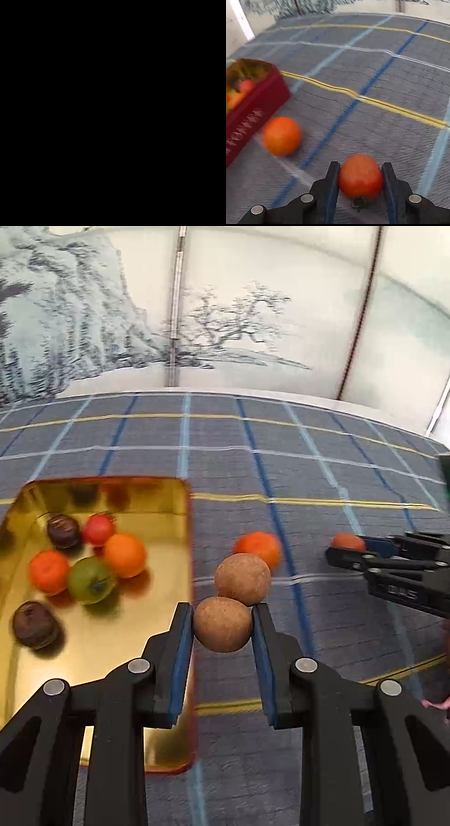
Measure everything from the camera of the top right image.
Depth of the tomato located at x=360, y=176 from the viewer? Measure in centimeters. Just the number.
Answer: 10
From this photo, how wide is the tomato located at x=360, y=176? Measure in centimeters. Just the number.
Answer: 3
